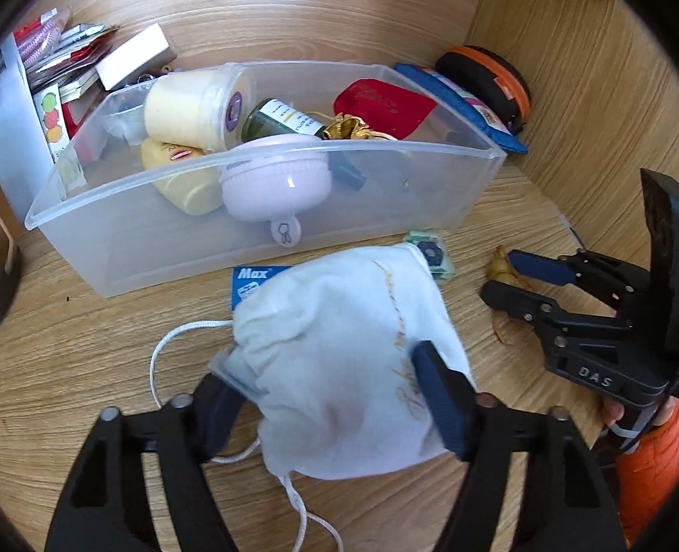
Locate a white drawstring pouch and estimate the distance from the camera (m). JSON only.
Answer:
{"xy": [348, 343], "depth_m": 0.091}

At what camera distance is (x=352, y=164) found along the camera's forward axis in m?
0.11

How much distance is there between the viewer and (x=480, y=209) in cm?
22.7

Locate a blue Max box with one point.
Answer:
(250, 281)

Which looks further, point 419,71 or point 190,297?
point 419,71

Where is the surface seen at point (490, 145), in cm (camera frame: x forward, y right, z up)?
(13.8, 9.5, 8.2)

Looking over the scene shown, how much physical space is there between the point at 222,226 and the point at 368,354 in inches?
3.30

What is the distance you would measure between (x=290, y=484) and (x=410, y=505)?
58 mm

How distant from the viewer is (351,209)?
14.1cm

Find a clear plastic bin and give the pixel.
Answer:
[379,219]

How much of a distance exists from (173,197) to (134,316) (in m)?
0.08

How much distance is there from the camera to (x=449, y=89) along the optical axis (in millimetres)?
262

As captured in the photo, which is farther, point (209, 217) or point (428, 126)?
point (428, 126)

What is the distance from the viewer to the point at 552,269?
0.519 feet

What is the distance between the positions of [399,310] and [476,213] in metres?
0.17

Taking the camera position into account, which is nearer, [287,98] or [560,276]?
[560,276]

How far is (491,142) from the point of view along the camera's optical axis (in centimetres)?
14.0

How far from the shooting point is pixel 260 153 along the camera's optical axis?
8.9cm

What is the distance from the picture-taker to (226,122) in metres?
0.13

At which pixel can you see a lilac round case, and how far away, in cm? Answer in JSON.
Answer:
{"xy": [277, 183], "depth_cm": 10.6}

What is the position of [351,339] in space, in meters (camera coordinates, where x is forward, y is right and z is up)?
(0.092, 0.004, -0.022)
